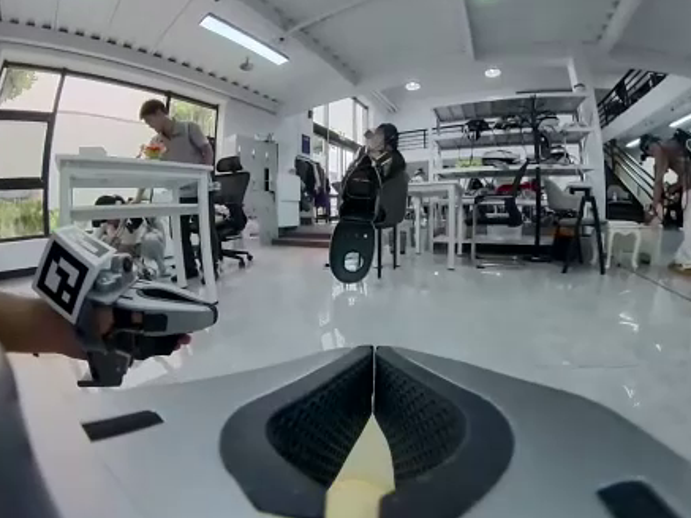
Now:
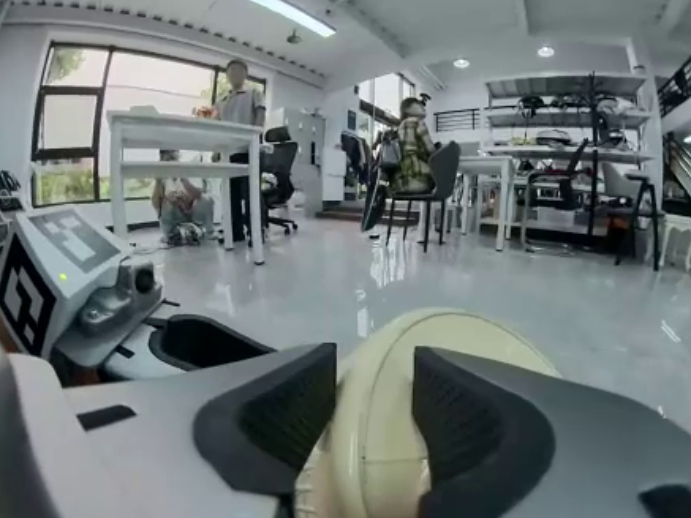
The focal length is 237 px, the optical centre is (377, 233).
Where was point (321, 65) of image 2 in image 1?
[275, 91]
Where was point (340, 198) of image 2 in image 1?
[296, 223]
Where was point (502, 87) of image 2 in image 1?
[449, 112]
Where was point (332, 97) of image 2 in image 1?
[286, 122]
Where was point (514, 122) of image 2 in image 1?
[461, 144]
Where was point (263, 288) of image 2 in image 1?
[219, 325]
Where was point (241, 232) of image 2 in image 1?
[193, 269]
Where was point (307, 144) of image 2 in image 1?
[260, 171]
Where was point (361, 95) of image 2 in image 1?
[315, 119]
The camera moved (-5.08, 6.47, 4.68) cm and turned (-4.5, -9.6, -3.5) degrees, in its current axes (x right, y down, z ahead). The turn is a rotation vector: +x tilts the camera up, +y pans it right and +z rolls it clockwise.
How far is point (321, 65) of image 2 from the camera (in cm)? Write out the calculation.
Same point in image 1: (275, 91)
Lens distortion: too large to triangulate
Depth ≈ 388.7 cm
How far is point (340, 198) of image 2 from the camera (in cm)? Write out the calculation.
Same point in image 1: (296, 223)
Lens distortion: small
Without the rotation = (296, 223) rotated by (4.5, 9.6, 3.5) degrees = (339, 201)
Parallax in y = 201 − 198 = 3 px, too small to triangulate
Depth ≈ 468.8 cm
